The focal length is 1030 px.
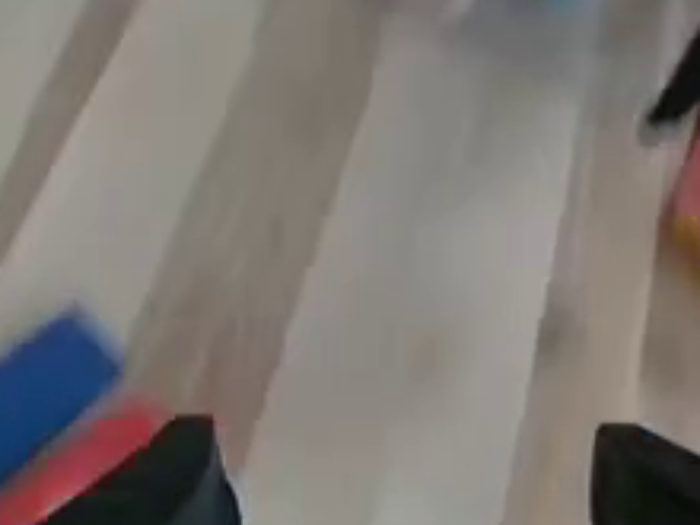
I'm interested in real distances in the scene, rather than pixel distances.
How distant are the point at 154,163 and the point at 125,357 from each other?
69mm

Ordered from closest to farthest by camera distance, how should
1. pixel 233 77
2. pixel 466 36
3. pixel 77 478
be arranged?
pixel 77 478
pixel 233 77
pixel 466 36

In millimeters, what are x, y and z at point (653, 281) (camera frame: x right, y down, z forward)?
(119, 8, 411)

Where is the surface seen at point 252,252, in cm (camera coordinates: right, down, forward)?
(-3.2, -0.3, 34.4)

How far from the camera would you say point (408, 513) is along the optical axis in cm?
32.7

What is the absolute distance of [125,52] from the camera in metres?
0.358

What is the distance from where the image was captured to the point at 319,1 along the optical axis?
1.320ft

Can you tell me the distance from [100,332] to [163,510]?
238 mm

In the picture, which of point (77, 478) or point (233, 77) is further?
point (233, 77)

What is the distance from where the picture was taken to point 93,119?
0.341 meters

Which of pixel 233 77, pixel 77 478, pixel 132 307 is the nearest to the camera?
pixel 77 478

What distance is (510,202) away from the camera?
1.307ft

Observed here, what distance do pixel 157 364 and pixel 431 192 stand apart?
127 mm

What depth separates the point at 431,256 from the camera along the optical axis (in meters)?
0.373

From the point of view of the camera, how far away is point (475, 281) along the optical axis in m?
0.376

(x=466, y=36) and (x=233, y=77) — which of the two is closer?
(x=233, y=77)

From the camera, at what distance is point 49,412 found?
280mm

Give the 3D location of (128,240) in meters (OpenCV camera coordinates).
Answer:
(-0.070, -0.007, 0.328)

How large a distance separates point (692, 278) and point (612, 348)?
56 millimetres

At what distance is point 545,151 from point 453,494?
151 millimetres

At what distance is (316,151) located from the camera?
0.373 metres

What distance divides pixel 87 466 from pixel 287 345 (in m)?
0.089
